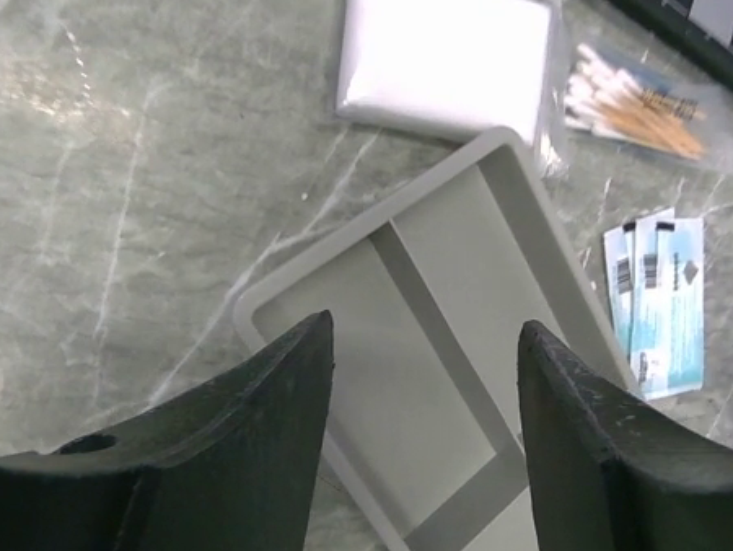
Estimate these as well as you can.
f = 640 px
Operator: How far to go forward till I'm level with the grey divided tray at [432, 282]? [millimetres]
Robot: 100 mm.
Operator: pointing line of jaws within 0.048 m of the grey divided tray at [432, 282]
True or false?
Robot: False.
